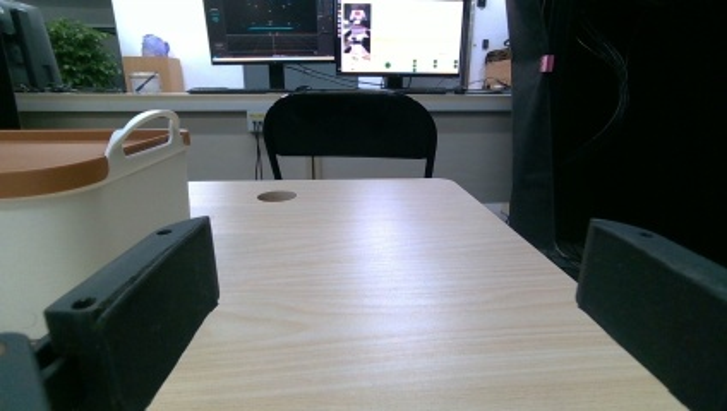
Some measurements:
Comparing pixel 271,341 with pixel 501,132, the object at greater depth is pixel 501,132.
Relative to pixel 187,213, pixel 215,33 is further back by 146.4 cm.
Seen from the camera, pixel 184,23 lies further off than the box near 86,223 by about 417.0 cm.
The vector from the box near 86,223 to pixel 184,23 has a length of 508.8 cm.
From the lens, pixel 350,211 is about 42.1 cm away.
